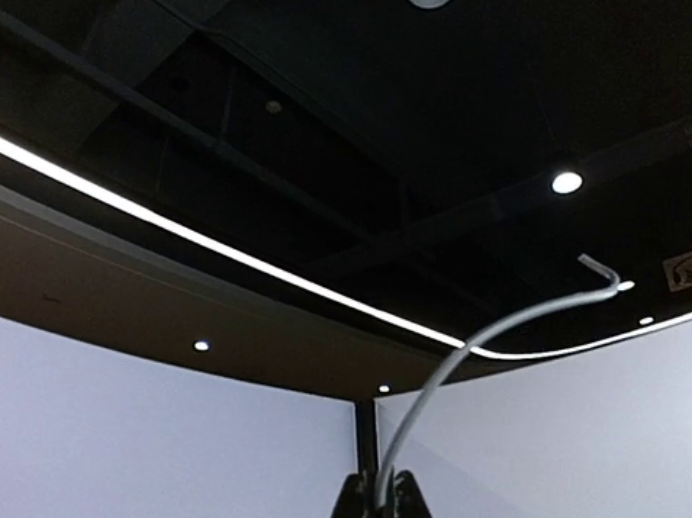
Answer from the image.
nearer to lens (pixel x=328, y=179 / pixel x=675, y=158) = pixel x=675, y=158
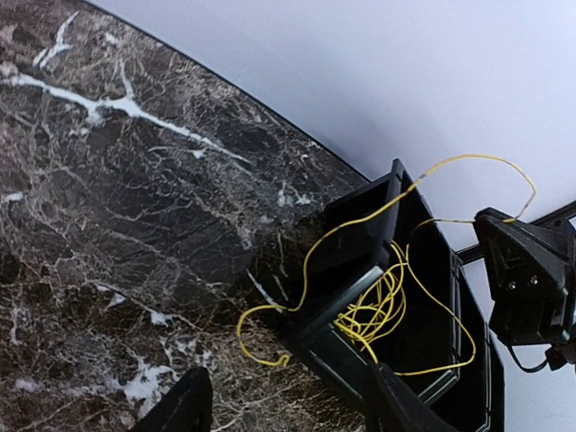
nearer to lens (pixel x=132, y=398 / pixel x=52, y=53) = pixel x=132, y=398
